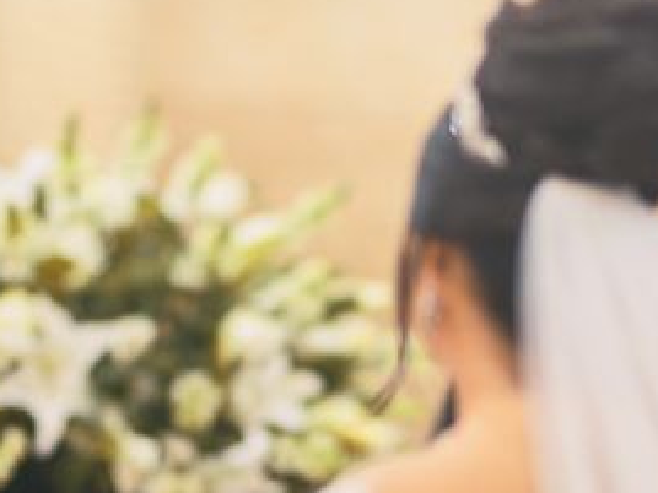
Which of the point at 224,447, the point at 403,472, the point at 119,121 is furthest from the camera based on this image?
the point at 119,121

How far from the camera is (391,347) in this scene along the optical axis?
17.5ft

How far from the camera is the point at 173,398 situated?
5.12 metres

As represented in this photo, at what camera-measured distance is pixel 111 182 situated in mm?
5353

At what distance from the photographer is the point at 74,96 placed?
9085mm

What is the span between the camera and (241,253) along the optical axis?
532 cm

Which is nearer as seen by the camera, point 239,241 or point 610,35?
point 610,35

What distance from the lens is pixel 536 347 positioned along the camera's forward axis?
2301 mm

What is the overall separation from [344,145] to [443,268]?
7.81 meters

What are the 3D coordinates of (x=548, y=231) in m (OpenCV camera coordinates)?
(0.20, -0.01, 2.32)

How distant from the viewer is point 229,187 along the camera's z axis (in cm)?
544

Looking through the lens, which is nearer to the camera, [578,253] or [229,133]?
[578,253]

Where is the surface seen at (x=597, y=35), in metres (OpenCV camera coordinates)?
(0.25, -0.19, 2.35)

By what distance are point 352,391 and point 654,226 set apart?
2930mm

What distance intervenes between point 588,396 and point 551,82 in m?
0.29

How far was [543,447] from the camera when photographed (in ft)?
7.41

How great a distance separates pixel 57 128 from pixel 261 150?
1.52 metres

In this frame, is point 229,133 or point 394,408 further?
point 229,133

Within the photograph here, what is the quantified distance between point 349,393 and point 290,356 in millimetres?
145

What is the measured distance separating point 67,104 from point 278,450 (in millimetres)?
4011

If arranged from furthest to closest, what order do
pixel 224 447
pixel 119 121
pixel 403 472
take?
pixel 119 121 > pixel 224 447 > pixel 403 472

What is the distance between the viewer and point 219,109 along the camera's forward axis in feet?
33.4

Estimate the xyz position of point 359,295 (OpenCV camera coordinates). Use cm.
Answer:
(6, 10, 538)
